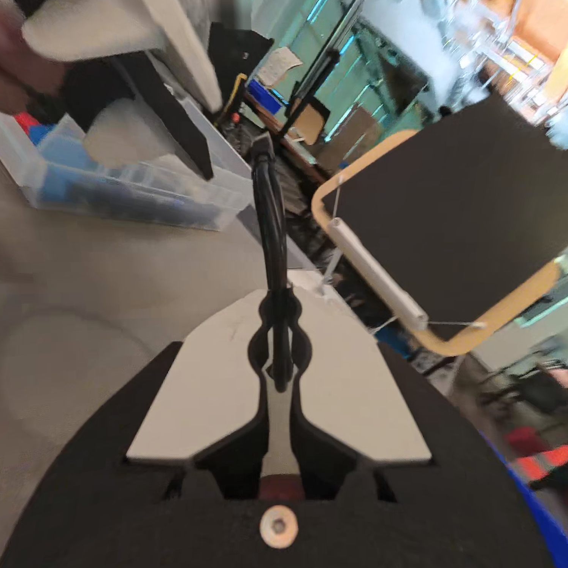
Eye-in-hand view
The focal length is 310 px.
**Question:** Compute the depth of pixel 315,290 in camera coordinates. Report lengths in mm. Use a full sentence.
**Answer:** Pixel 315,290 sits 612 millimeters from the camera.

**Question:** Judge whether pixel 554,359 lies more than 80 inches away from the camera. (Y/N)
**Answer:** Y.

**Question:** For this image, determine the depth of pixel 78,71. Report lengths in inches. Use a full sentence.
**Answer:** Along the camera's viewing axis, pixel 78,71 is 7.0 inches out.

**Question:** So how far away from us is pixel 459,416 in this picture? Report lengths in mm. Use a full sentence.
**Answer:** In camera coordinates, pixel 459,416 has a depth of 69 millimeters.

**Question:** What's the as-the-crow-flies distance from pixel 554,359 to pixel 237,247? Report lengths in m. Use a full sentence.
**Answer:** Pixel 554,359 and pixel 237,247 are 5.146 meters apart.

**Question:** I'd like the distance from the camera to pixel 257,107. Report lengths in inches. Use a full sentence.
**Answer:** Measured from the camera, pixel 257,107 is 106.8 inches away.

